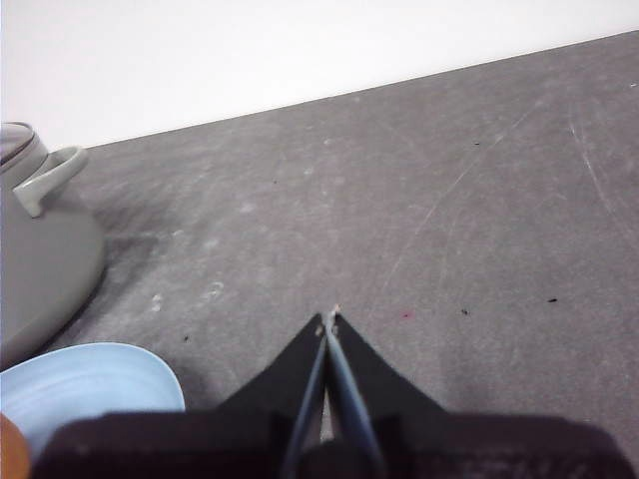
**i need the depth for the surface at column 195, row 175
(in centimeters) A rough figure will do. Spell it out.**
fifty-nine centimetres

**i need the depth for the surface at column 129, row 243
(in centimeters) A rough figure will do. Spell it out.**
forty-seven centimetres

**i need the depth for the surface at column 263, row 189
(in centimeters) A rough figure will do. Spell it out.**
fifty centimetres

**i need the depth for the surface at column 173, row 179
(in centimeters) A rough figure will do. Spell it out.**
fifty-nine centimetres

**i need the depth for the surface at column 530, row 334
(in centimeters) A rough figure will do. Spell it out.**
twenty-six centimetres

